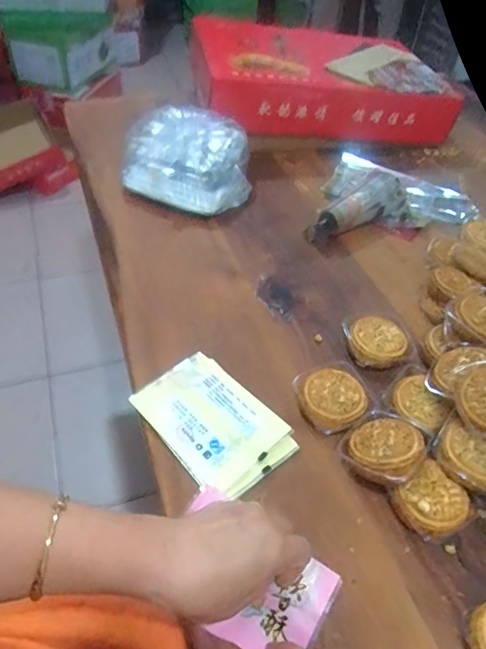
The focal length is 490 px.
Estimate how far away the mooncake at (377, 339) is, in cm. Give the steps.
Edge pixels: (346, 342), (410, 342)
Actual span ≈ 7.4 cm
Span in pixels = 410 - 346 = 64 px
Distance = focal length · actual span / span in pixels = 490 · 7.4 / 64 = 56.7 cm
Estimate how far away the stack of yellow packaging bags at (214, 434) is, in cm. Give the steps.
Edge pixels: (169, 369), (260, 481)
Actual span ≈ 14.6 cm
Span in pixels = √((260 - 169)² + (481 - 369)²) = 144 px
Distance = focal length · actual span / span in pixels = 490 · 14.6 / 144 = 49.7 cm
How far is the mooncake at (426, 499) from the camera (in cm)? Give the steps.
Edge pixels: (410, 478), (457, 532)
Actual span ≈ 6.4 cm
Span in pixels = √((457 - 410)² + (532 - 478)²) = 72 px
Distance = focal length · actual span / span in pixels = 490 · 6.4 / 72 = 43.6 cm
